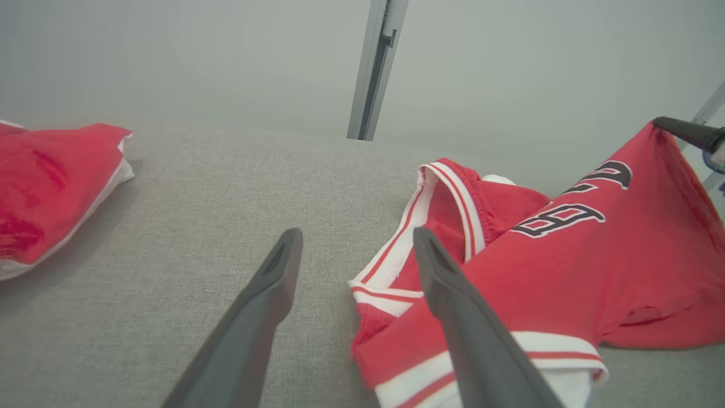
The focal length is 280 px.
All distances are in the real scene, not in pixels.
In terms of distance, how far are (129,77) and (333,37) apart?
0.430 meters

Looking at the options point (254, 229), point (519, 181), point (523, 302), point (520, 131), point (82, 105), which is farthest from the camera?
point (520, 131)

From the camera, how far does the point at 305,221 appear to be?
23.0 cm

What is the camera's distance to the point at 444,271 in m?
0.083

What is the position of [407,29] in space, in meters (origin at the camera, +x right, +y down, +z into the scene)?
(0.094, -0.395, 0.588)

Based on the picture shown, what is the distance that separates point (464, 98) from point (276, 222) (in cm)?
64.3

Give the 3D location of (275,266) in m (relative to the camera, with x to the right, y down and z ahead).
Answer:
(-0.027, 0.016, 0.085)

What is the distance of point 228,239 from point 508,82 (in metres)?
0.745

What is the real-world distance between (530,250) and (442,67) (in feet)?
1.963

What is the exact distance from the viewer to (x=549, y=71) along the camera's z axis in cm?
67.1

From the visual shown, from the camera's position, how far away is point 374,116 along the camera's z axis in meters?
0.699

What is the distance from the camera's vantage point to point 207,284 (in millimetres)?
170

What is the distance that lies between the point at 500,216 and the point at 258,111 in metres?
0.592

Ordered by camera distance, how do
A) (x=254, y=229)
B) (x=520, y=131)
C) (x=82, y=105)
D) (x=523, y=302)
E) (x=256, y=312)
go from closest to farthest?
(x=256, y=312) → (x=523, y=302) → (x=254, y=229) → (x=82, y=105) → (x=520, y=131)

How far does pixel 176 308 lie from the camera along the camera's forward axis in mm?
155

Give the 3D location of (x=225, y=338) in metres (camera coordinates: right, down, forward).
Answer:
(-0.031, 0.028, 0.061)

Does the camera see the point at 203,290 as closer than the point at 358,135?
Yes

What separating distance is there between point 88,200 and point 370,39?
1.918ft

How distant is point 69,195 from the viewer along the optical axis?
160mm

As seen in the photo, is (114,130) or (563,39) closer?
(114,130)

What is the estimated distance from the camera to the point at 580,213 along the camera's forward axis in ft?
0.658

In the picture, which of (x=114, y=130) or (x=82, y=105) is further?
(x=82, y=105)

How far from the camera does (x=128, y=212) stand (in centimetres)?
20.2
